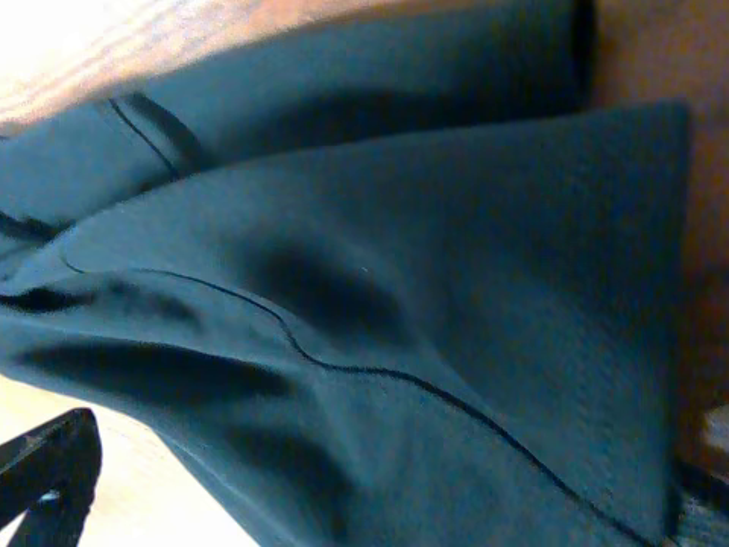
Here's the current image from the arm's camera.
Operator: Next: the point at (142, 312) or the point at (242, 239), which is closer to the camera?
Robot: The point at (242, 239).
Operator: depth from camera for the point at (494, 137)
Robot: 82 millimetres.
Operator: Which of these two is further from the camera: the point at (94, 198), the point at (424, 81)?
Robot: The point at (94, 198).
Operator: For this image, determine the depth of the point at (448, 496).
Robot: 102 millimetres.
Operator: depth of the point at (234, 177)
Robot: 114 millimetres.
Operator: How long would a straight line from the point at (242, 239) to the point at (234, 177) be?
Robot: 15 millimetres.
